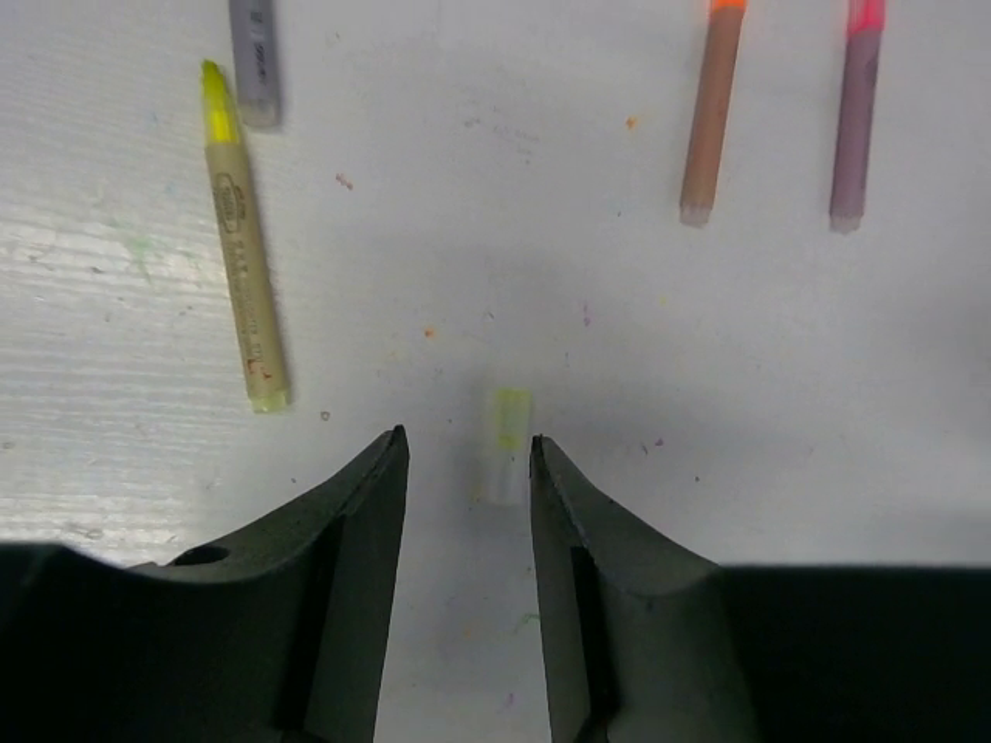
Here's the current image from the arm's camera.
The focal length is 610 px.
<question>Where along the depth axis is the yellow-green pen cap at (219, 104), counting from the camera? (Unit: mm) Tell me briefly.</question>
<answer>Looking through the camera, the yellow-green pen cap at (219, 104) is about 179 millimetres away.</answer>
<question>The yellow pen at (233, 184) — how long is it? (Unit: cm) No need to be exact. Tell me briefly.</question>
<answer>The longest measurement of the yellow pen at (233, 184) is around 11 centimetres.</answer>
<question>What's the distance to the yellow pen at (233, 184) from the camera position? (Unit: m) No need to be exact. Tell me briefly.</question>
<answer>The distance between the lens and the yellow pen at (233, 184) is 0.18 metres.</answer>
